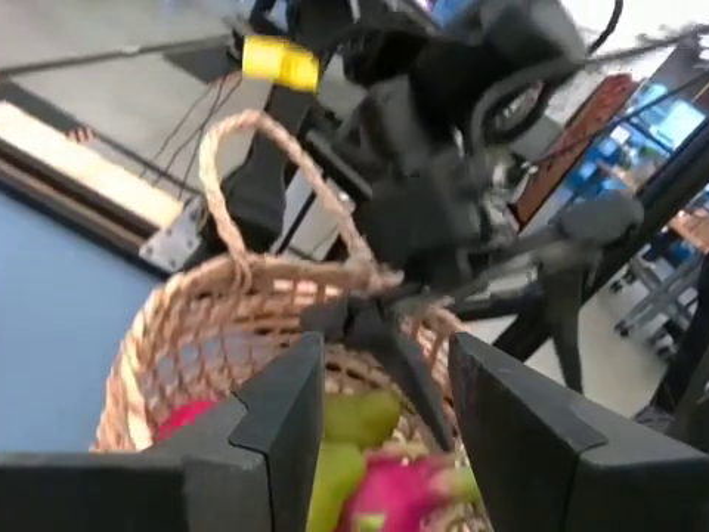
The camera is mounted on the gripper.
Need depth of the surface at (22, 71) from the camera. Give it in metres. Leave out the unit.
2.340
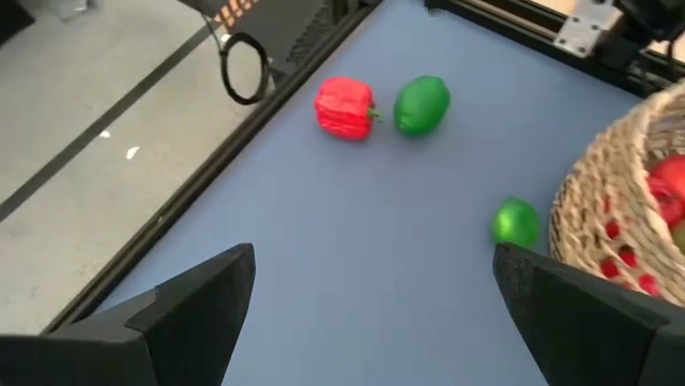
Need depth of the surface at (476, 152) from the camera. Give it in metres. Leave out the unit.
0.475
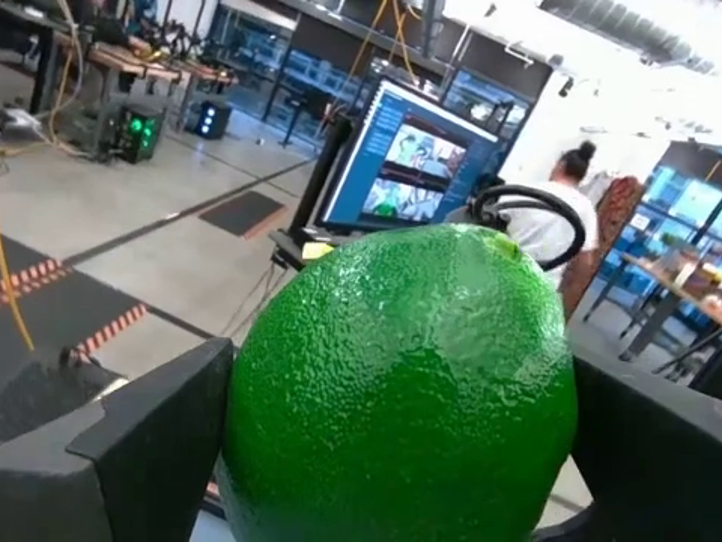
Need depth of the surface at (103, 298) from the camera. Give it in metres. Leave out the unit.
2.504
